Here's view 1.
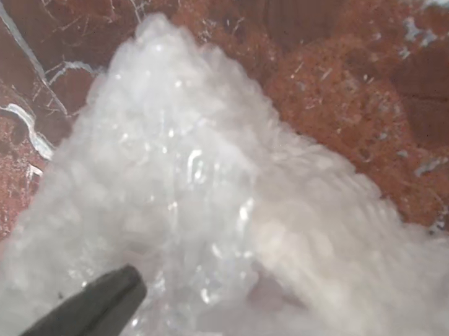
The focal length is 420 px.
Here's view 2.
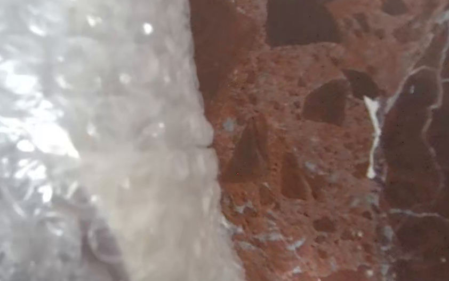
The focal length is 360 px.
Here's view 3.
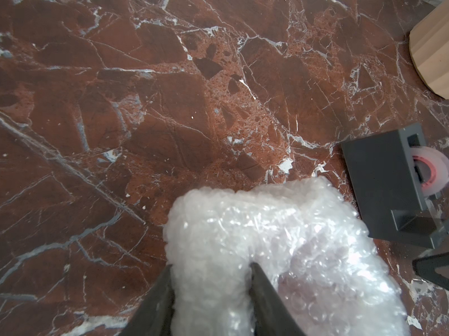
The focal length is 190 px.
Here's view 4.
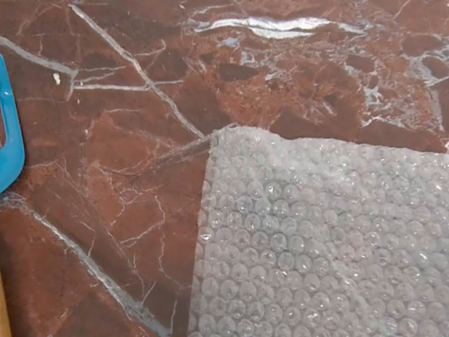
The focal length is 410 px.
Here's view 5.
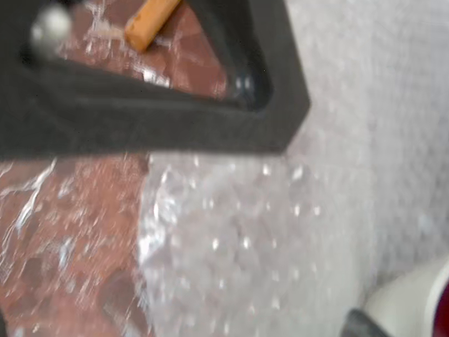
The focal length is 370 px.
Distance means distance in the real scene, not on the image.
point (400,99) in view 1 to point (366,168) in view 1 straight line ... 0.024 m.
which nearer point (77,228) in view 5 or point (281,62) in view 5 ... Point (281,62) in view 5.
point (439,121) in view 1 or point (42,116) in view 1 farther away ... Point (42,116) in view 1.
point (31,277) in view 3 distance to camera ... 0.113 m.
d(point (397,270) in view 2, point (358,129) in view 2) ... 0.047 m.
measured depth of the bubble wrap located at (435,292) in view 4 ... 0.233 m.
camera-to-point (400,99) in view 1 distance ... 0.149 m.
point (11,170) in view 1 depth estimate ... 0.270 m.
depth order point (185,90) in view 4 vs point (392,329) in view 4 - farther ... Point (185,90) in view 4.
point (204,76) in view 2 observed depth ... 0.150 m.
